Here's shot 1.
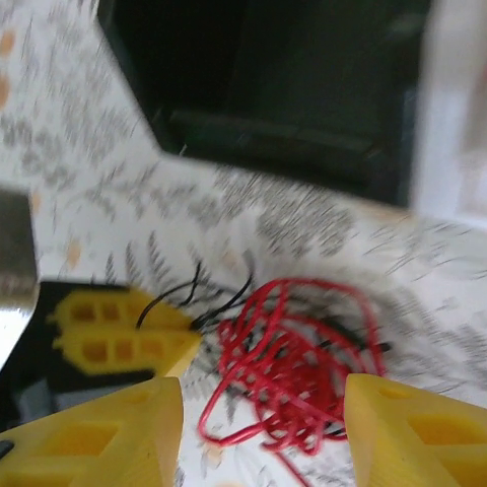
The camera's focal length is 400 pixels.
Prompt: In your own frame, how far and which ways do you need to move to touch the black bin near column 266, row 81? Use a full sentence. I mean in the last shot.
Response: The gripper-frame move from the fingertips to the black bin near column 266, row 81 is 0.004 meters to the right, 0.061 meters up and 0.144 meters forward.

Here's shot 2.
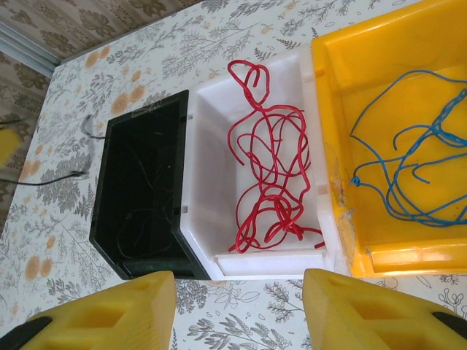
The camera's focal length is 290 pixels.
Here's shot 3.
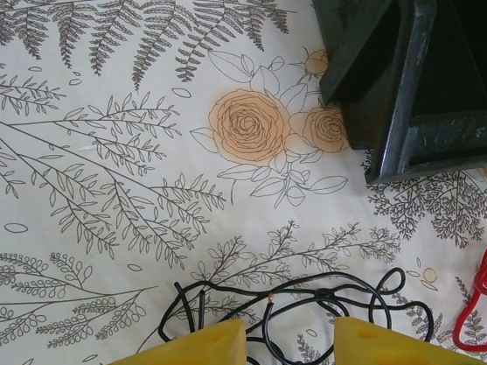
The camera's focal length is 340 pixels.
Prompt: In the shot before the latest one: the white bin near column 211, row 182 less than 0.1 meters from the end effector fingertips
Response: no

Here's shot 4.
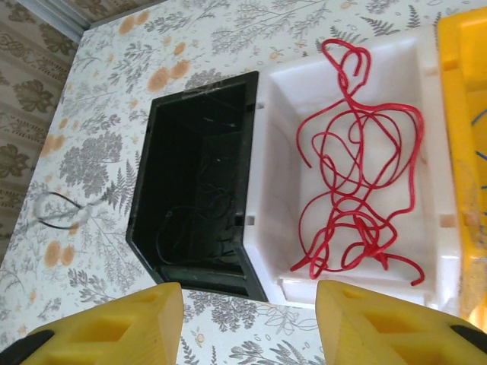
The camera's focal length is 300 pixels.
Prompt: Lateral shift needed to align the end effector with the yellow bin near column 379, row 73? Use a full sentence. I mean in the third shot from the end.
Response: Measured left/right from the fingertips, the yellow bin near column 379, row 73 sits 0.128 meters to the right.

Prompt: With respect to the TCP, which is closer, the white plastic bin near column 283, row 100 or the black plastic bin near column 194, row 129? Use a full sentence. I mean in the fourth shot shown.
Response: Comparing distances from the fingertips to the white plastic bin near column 283, row 100 and to the black plastic bin near column 194, row 129, the shorter one belongs to the white plastic bin.

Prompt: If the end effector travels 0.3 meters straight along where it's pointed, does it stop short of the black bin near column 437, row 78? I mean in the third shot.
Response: no

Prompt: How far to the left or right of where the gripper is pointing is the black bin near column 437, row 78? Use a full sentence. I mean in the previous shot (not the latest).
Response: To be in line with the black bin near column 437, row 78, the fingertips should slide 0.090 meters to the right.

